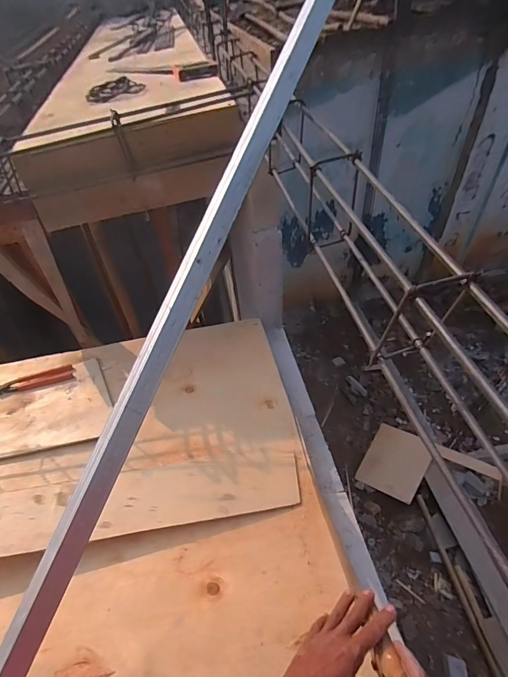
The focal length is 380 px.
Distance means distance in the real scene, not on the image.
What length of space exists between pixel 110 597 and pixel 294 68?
0.969 meters

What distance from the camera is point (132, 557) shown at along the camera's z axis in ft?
2.175

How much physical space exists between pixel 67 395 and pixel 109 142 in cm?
62.7

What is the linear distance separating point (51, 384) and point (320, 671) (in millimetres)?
970

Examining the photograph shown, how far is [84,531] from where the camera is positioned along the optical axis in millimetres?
431

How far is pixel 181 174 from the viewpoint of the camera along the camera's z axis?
962 millimetres

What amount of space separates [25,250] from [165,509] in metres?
0.802

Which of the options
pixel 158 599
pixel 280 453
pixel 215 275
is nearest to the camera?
pixel 158 599

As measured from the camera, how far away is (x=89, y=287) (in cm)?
192.6

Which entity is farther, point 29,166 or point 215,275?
point 215,275

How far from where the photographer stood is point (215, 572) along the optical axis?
25.49 inches

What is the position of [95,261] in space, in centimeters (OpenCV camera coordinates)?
(-82.0, -37.3, 195.2)

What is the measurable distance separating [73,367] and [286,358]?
0.638 m

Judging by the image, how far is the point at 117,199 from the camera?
955 millimetres

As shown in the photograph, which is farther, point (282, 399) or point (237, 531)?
point (282, 399)

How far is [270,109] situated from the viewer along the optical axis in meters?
0.665

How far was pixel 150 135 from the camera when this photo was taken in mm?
899

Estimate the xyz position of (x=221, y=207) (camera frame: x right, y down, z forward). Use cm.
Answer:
(-5.3, -18.8, 60.5)

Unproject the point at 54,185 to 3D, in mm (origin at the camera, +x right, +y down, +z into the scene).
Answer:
(-476, -349, 922)

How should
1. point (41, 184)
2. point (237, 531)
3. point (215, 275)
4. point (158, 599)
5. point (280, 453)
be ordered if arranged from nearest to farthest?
point (158, 599), point (237, 531), point (280, 453), point (41, 184), point (215, 275)

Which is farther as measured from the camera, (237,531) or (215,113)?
(215,113)

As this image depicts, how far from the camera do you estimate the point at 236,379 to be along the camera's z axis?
104.1 centimetres

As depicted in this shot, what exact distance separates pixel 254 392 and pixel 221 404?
0.094m
